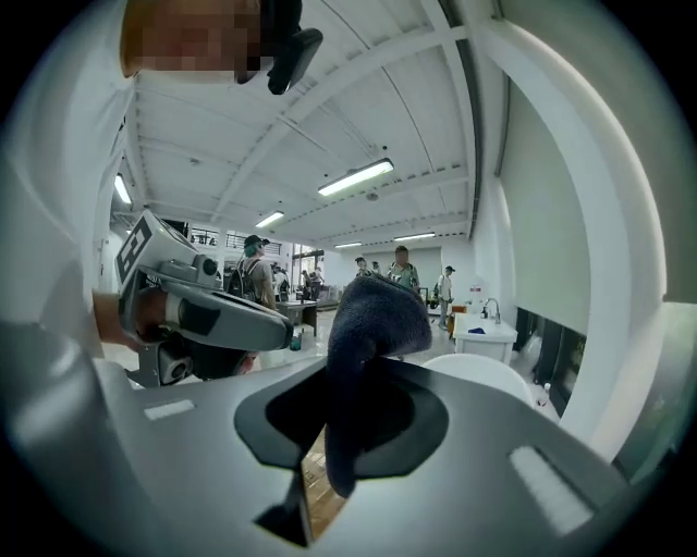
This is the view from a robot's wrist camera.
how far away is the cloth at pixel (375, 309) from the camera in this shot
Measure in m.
0.09 meters
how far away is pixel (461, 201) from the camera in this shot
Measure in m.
2.96 meters
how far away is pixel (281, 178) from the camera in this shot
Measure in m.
2.53 meters
